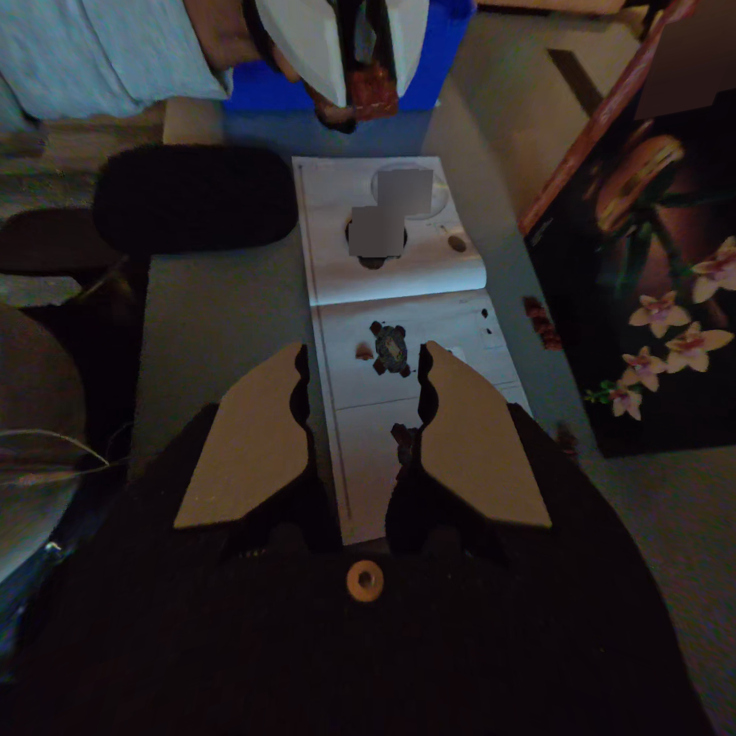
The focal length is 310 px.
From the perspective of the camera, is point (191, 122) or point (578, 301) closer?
point (578, 301)

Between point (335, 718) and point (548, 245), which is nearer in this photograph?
point (335, 718)

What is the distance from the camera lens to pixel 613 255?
0.239 m

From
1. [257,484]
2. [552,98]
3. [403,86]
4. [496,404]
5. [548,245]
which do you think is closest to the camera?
[257,484]

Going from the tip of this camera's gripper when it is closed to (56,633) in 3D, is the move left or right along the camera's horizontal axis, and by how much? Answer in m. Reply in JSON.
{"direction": "left", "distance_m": 0.046}

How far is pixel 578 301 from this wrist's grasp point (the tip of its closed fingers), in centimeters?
23.6

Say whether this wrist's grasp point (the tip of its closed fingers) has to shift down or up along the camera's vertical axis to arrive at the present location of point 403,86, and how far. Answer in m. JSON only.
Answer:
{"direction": "up", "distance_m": 0.096}

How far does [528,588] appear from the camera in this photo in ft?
0.159

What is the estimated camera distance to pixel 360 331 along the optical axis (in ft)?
0.927

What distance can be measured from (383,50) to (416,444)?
0.146 m

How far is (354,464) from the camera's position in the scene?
24.0cm

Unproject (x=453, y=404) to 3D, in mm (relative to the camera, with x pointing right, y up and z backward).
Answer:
(25, -11, -90)

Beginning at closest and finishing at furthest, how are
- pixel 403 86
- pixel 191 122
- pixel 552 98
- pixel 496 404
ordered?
pixel 496 404 < pixel 403 86 < pixel 191 122 < pixel 552 98

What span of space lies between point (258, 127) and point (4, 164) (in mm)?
1525

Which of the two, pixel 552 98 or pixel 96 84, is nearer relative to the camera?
pixel 96 84

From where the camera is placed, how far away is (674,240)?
198mm

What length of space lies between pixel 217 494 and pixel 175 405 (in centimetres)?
21.2

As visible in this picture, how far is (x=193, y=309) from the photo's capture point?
27.3 centimetres

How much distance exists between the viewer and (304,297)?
29.0 centimetres

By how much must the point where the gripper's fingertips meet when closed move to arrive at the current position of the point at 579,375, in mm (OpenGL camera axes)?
(194, -17, -138)

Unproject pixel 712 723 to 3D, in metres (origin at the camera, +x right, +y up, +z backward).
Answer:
(0.228, -0.235, -0.204)

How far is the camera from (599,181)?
248 millimetres

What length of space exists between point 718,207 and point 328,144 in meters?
0.359

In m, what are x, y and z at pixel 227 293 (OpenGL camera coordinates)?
(-0.128, 0.068, -0.282)

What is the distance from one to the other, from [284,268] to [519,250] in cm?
25.3

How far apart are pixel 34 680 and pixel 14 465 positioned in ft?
0.922

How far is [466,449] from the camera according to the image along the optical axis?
0.077 m
